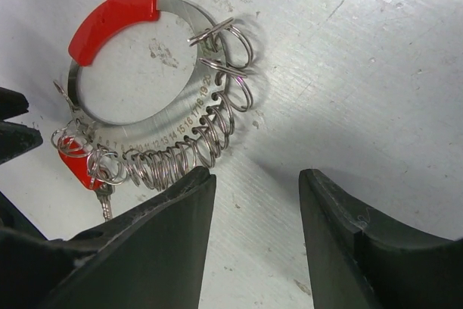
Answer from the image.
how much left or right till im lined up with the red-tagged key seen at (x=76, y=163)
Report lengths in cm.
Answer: left: 13.4 centimeters
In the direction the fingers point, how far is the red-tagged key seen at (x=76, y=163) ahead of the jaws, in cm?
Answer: approximately 5.6 centimeters
